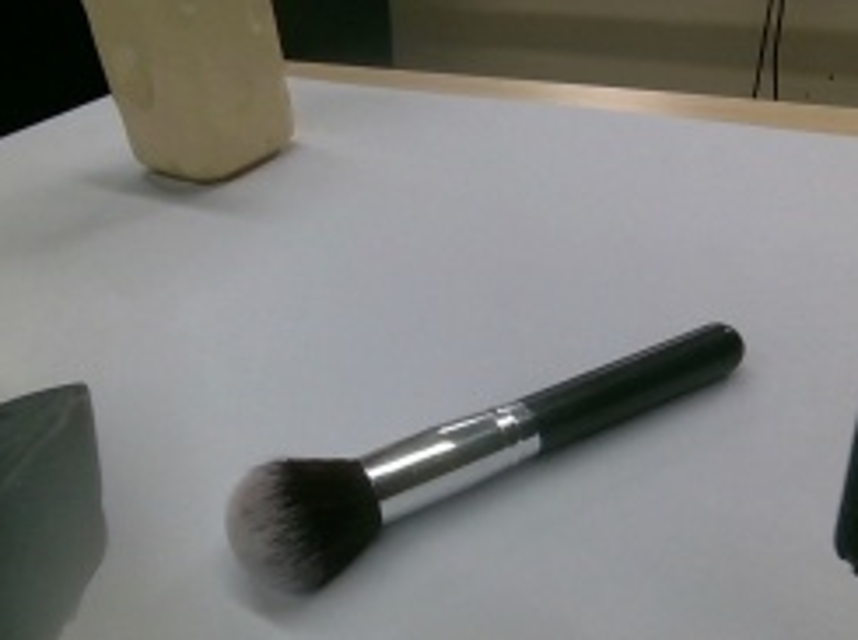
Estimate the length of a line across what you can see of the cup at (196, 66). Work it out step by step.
Real span ≈ 9.6 cm
Endpoints: (110, 88), (276, 47)
Apparent span = √((276 − 110)² + (88 − 47)²) = 171 px
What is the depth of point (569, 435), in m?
0.22
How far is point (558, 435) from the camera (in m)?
0.22
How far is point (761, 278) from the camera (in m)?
0.28
